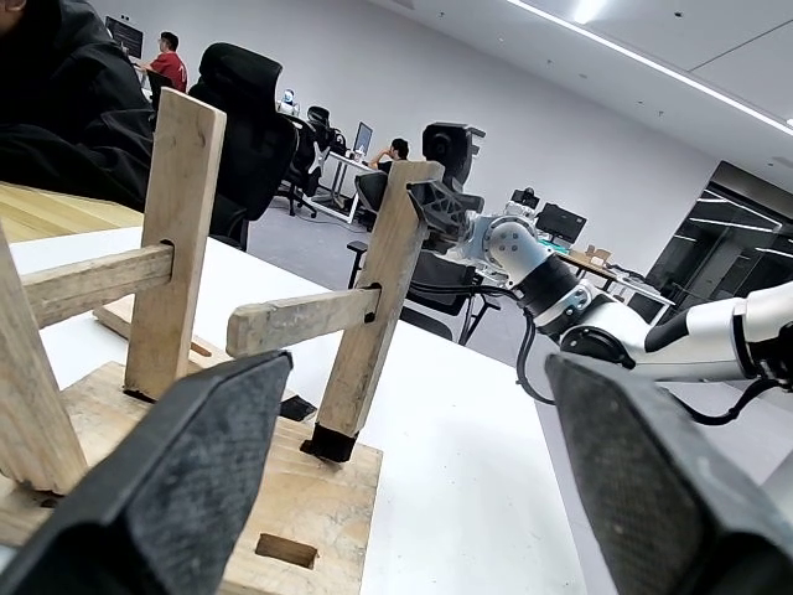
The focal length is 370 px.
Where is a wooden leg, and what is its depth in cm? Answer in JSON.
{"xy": [400, 229], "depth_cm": 25.9}
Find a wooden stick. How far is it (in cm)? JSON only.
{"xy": [188, 136], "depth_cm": 23.0}
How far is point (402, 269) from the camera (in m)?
0.265
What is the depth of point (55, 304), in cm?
16.9
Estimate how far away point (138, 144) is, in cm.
69.4
